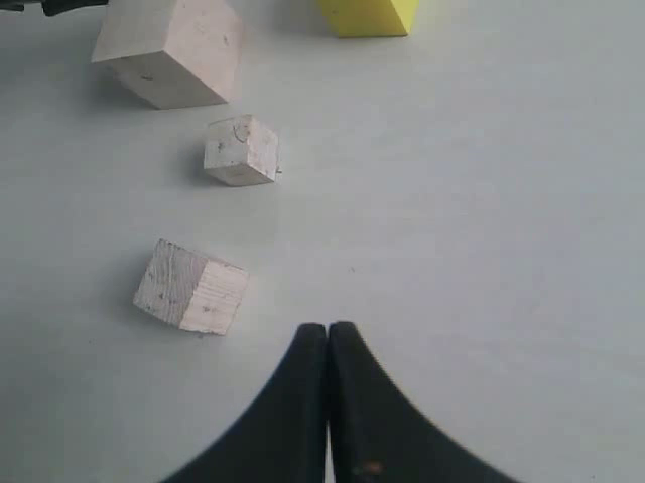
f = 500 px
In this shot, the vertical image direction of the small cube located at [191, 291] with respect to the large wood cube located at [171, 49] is down.
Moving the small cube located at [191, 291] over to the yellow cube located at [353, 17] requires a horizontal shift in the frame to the right.
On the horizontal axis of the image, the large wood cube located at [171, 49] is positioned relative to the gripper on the left.
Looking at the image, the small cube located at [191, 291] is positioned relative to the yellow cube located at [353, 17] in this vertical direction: down.
